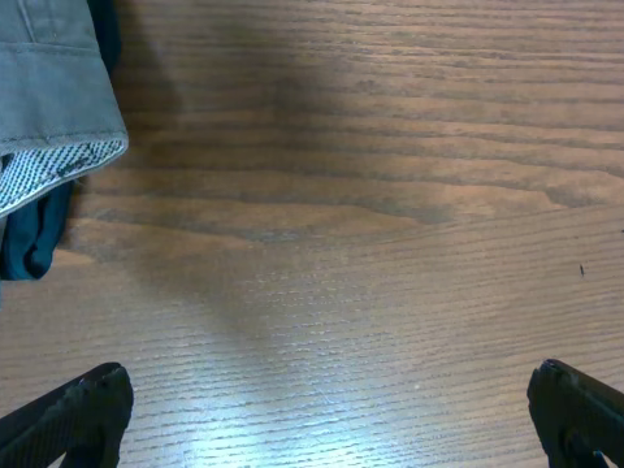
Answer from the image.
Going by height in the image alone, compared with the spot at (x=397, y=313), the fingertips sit lower.
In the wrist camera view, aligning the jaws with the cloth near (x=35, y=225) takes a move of 11 centimeters left and 0 centimeters up.
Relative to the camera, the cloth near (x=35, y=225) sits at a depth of 16 centimeters.
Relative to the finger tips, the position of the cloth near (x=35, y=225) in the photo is higher.
